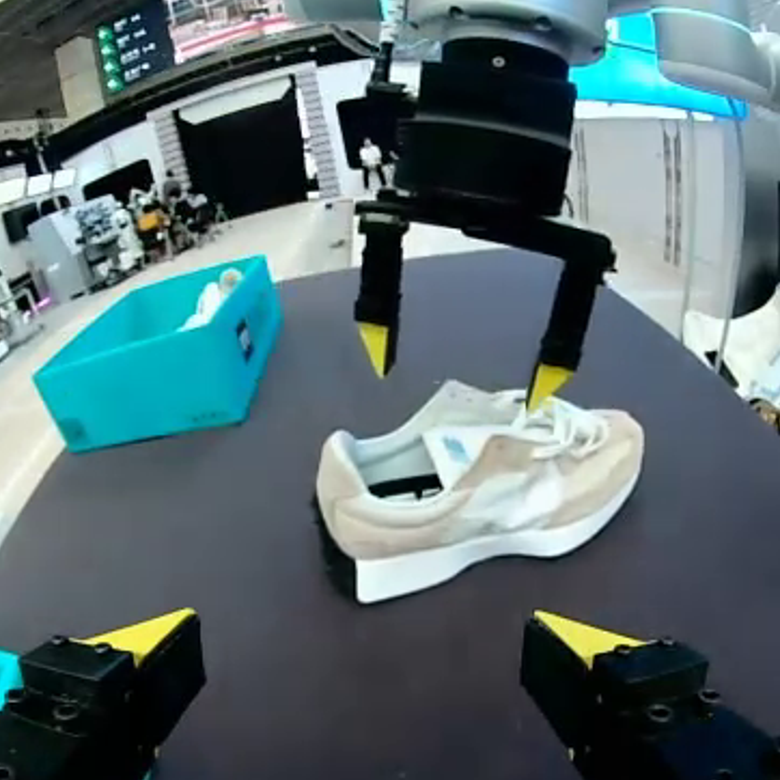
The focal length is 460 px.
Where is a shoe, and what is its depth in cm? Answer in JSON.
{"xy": [483, 479], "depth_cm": 28.6}
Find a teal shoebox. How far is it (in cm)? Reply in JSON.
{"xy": [134, 380], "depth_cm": 52.4}
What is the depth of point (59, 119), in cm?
526.8
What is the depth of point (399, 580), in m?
0.32
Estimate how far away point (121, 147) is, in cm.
594.2
